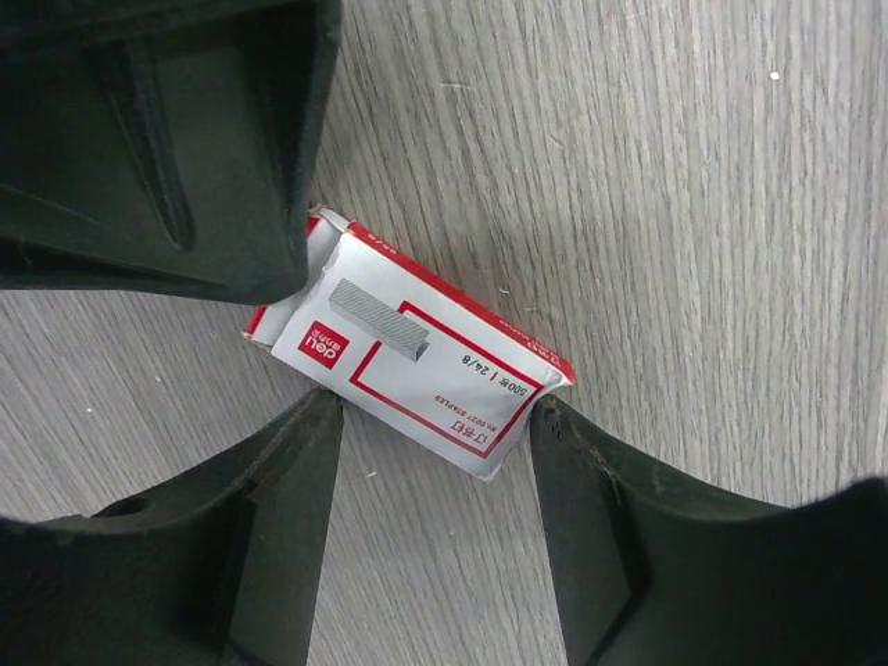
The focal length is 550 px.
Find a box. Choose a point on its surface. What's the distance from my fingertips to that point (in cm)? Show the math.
Where the fingertips would meet: pixel (432, 402), depth ≈ 14.9 cm
Box: pixel (378, 329), depth ≈ 13.0 cm
Ahead = object depth - fingertip depth = 13.0 - 14.9 = -1.9 cm
Right of the fingertips ≈ -1.3 cm
Down from the fingertips ≈ -2.0 cm
Straight-line distance = √(ahead² + right² + down²) = √((-1.9)² + (-1.3)² + (-2.0)²) = 3.0 cm
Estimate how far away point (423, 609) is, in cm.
18.5
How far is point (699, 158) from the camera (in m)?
0.124
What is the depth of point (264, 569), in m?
0.085
